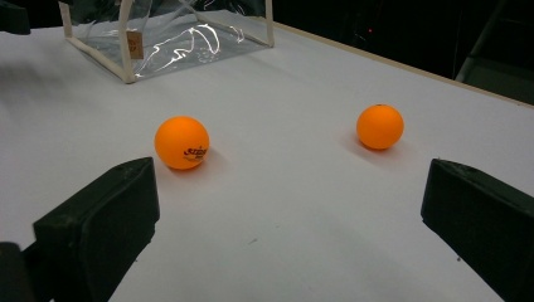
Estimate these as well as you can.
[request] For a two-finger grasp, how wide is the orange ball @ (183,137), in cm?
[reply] 3.8
